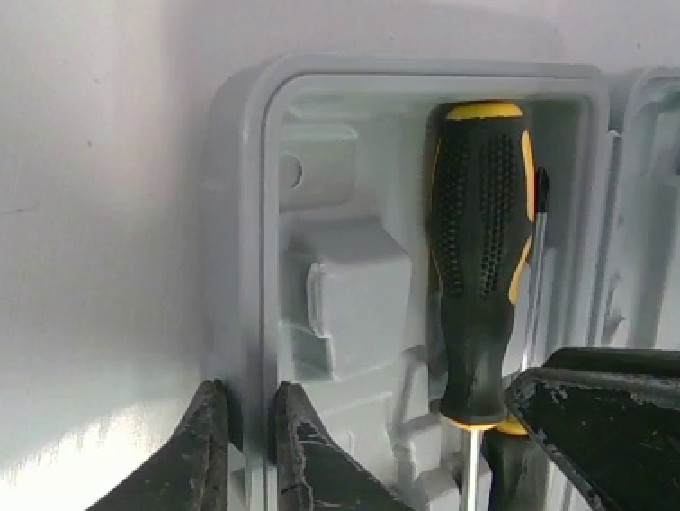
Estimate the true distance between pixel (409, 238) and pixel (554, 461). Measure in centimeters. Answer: The Euclidean distance from pixel (409, 238) to pixel (554, 461) measures 6.4 centimeters.
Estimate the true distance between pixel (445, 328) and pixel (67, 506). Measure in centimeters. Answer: The Euclidean distance from pixel (445, 328) to pixel (67, 506) measures 10.3 centimeters.
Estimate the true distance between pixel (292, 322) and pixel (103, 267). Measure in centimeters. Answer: The Euclidean distance from pixel (292, 322) to pixel (103, 267) measures 4.3 centimeters.
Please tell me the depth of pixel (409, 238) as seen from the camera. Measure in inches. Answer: From the viewpoint of this photo, pixel (409, 238) is 7.2 inches away.
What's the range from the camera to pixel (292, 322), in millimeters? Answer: Along the camera's viewing axis, pixel (292, 322) is 156 millimeters out.
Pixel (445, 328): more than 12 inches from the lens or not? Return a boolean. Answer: false
